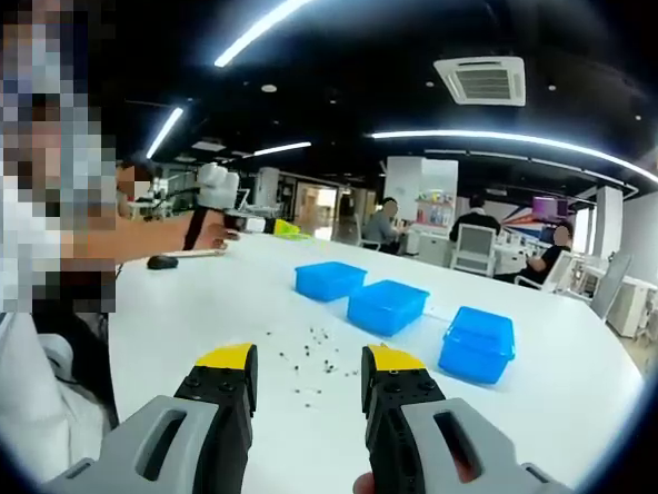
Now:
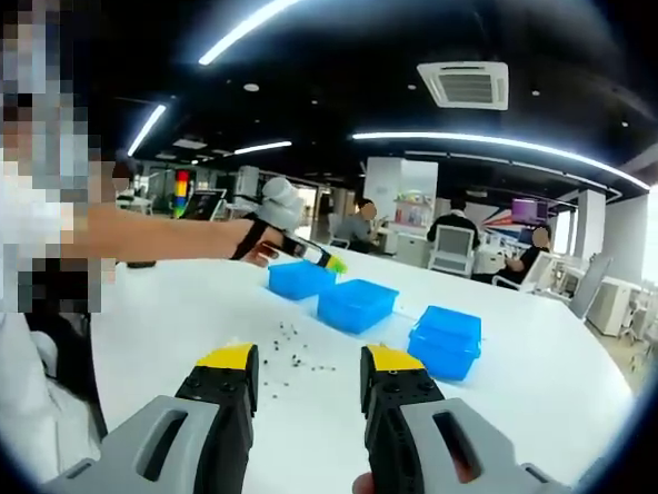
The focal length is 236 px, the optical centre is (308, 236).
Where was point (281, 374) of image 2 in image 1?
[313, 380]
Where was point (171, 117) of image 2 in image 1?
[189, 119]
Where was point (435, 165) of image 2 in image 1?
[455, 163]
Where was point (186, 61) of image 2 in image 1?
[201, 63]
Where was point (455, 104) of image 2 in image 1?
[473, 100]
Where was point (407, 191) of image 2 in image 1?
[428, 191]
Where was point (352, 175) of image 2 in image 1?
[373, 174]
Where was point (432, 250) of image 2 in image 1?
[454, 250]
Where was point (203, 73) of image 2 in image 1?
[220, 75]
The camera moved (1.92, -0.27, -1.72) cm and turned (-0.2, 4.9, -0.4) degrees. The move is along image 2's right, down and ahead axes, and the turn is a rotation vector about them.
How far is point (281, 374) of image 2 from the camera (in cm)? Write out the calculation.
Same point in image 1: (313, 380)
Lens distortion: too large to triangulate
Depth by eye ~ 27.7 cm
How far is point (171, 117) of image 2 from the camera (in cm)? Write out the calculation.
Same point in image 1: (189, 119)
Lens distortion: too large to triangulate
Depth by eye ~ 361.6 cm
